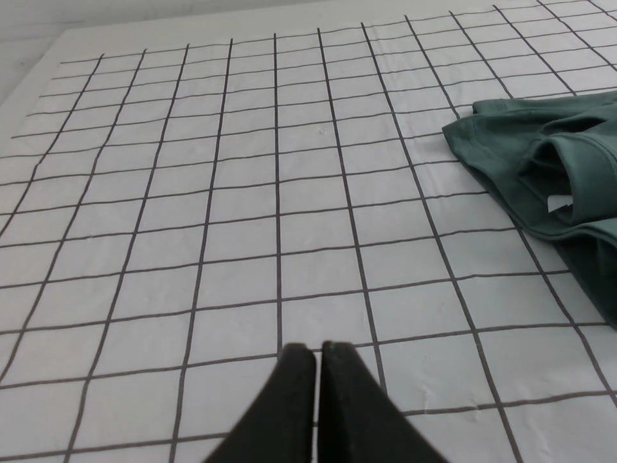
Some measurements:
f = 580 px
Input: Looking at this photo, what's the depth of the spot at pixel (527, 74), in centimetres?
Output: Somewhere near 50 cm.
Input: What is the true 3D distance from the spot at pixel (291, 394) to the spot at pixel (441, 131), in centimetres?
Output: Roughly 38 cm in a straight line.
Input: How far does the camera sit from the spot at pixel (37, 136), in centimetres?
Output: Its depth is about 51 cm.
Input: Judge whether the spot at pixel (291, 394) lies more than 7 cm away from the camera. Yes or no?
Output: Yes
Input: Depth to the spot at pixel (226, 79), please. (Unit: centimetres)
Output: 56 cm.
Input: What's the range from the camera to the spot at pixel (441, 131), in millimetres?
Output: Its depth is about 441 mm.
